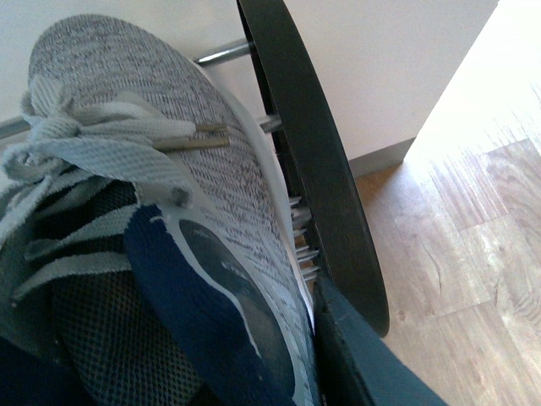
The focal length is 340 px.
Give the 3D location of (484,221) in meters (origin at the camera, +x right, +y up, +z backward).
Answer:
(0.409, -0.027, -0.638)

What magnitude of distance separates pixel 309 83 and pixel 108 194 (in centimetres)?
7.8

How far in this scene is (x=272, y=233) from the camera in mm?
97

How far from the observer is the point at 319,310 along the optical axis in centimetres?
8.4

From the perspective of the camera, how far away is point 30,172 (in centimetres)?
8.1

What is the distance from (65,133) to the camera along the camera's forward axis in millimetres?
82

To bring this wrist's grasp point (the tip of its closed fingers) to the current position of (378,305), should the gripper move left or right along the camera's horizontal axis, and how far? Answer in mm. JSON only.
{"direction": "right", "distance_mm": 32}

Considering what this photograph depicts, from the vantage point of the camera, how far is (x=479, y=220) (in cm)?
64.0

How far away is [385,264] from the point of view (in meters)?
0.643

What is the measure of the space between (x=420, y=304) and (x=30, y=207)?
654mm

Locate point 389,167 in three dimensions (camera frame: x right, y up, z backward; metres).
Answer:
(0.245, 0.082, -0.697)

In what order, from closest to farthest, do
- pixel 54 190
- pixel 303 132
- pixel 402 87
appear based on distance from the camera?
pixel 54 190 → pixel 303 132 → pixel 402 87

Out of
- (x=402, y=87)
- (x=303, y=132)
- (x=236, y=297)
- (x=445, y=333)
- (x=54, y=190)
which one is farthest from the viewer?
(x=445, y=333)

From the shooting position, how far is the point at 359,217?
0.116 metres

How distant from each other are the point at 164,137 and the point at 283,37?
0.070m

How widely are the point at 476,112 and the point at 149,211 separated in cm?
80.6

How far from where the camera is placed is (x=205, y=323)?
60 mm

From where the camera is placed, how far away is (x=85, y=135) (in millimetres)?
88

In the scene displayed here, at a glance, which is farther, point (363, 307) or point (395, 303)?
point (395, 303)

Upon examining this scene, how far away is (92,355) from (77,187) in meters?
0.042

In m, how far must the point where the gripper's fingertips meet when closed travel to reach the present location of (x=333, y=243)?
0.024

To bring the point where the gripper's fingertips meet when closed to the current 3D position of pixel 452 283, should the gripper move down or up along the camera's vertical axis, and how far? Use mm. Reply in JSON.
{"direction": "down", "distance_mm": 120}

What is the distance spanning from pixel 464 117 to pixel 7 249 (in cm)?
80.4

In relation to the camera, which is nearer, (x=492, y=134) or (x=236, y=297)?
(x=236, y=297)

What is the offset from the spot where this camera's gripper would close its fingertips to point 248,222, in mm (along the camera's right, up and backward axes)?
(-14, 18, 8)

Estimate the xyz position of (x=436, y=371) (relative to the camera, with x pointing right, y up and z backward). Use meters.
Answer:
(0.289, -0.288, -0.583)

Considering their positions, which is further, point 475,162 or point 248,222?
point 475,162
